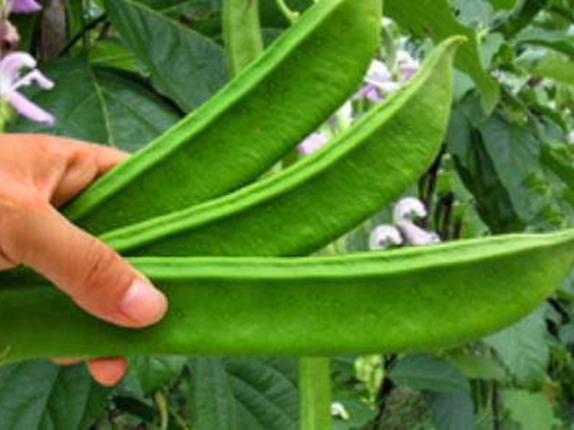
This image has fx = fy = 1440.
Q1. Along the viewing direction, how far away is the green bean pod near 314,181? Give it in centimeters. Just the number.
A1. 45.8

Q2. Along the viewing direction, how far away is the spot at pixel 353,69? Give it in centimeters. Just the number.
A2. 48.2

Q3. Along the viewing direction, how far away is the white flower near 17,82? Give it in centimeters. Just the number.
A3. 59.2

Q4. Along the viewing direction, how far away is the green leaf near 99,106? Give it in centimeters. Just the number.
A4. 63.1

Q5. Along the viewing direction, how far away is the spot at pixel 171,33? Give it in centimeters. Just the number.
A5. 65.3

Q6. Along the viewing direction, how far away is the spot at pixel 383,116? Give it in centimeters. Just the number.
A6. 46.1

